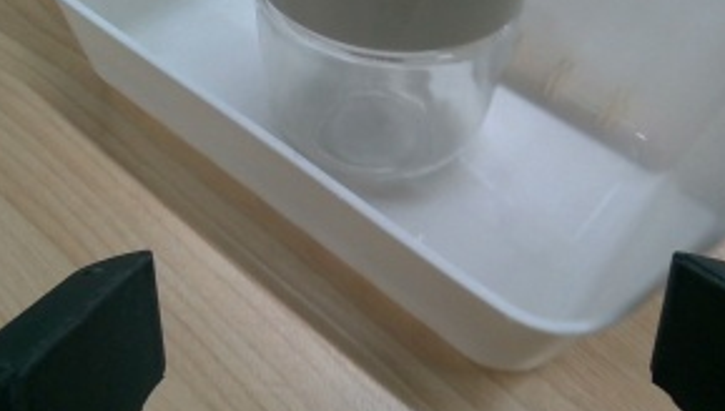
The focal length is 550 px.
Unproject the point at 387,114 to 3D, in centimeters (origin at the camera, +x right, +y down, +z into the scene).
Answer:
(0.7, -2.7, 16.4)

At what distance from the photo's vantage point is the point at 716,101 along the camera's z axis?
192 millimetres

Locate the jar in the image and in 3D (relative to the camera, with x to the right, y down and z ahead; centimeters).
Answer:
(387, 61), at (0.6, -3.7, 14.3)

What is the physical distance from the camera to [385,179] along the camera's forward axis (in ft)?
0.633

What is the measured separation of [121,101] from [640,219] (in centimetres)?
21.0

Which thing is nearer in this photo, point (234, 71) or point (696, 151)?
point (696, 151)

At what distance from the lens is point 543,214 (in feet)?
0.667

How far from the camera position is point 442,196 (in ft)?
0.673

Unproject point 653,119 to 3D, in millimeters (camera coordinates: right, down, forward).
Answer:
(112, -33, 213)

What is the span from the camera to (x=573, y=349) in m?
0.175

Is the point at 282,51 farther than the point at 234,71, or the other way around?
the point at 234,71

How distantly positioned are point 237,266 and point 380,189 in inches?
2.35

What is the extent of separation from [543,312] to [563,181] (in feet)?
0.190

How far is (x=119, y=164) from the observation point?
207 millimetres

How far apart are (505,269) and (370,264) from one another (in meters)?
0.055

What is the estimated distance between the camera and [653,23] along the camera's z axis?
199mm

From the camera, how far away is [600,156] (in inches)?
8.73

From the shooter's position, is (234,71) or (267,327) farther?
(234,71)
